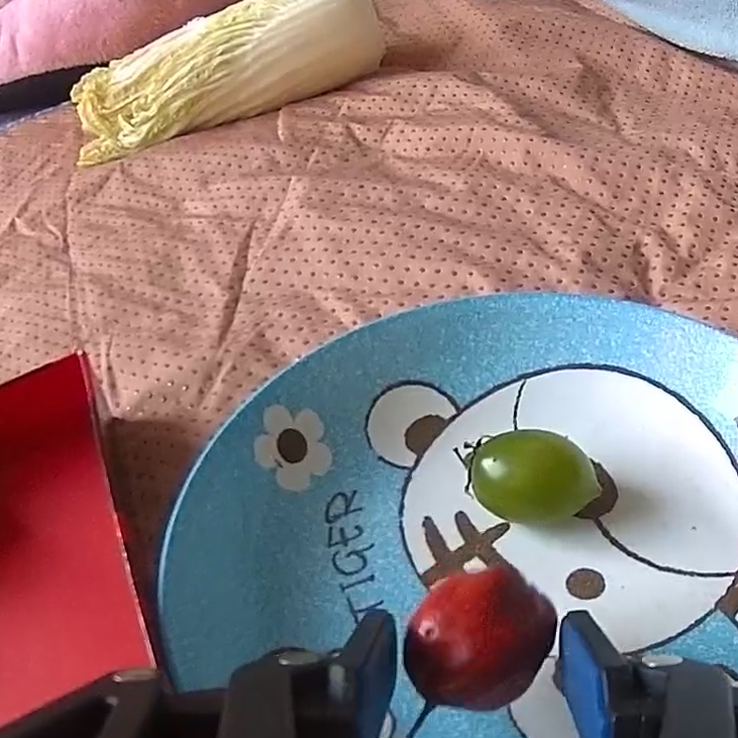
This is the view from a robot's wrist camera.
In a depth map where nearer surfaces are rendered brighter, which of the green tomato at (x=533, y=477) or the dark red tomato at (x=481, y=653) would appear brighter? The dark red tomato.
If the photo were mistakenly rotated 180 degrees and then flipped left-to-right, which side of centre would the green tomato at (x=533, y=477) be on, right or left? Right.
